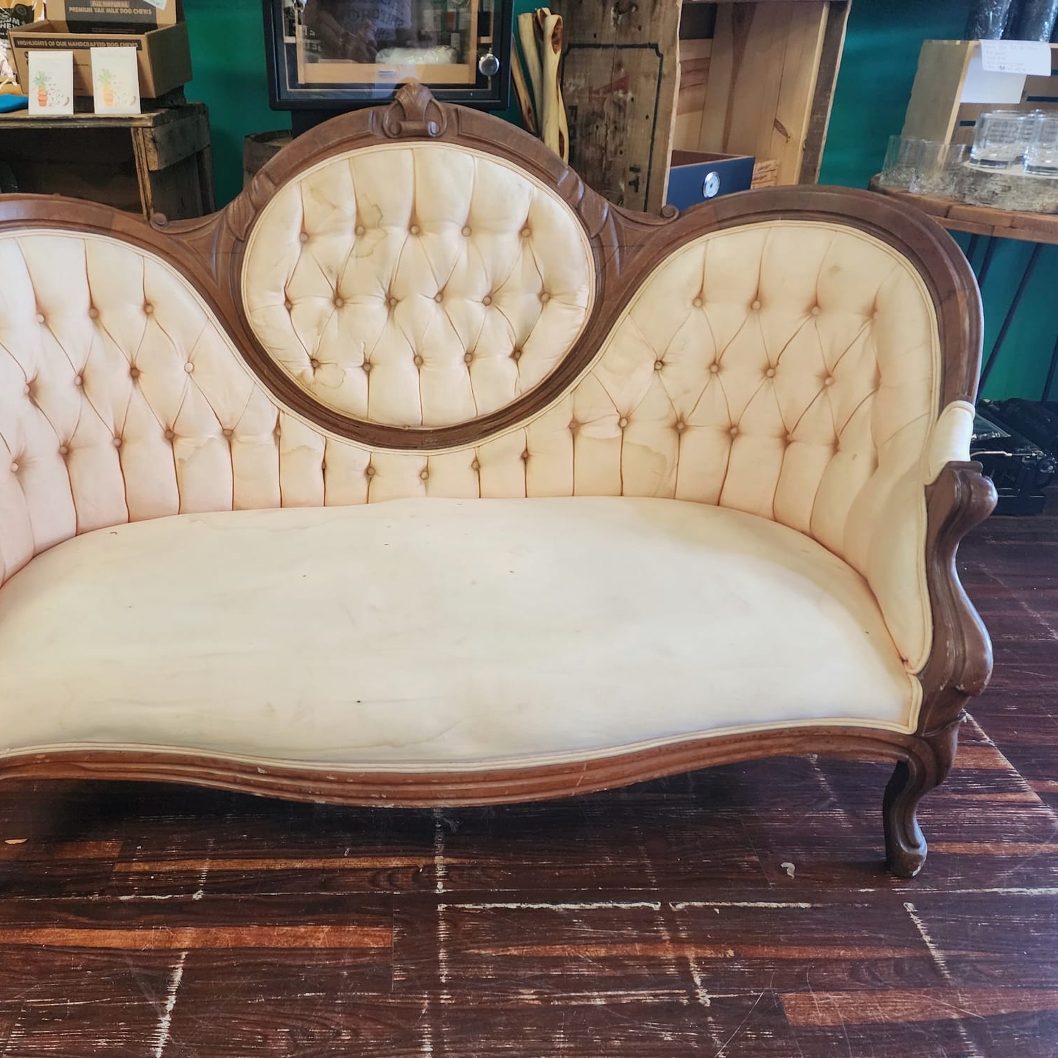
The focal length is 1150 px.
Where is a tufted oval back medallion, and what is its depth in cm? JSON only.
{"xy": [417, 283], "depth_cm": 178.2}
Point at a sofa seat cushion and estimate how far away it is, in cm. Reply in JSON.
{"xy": [428, 637], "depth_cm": 150.1}
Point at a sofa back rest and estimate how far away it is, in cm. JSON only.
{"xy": [563, 274], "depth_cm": 178.7}
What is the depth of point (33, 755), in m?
1.490
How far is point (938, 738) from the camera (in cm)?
150.4
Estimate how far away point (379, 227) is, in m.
1.757
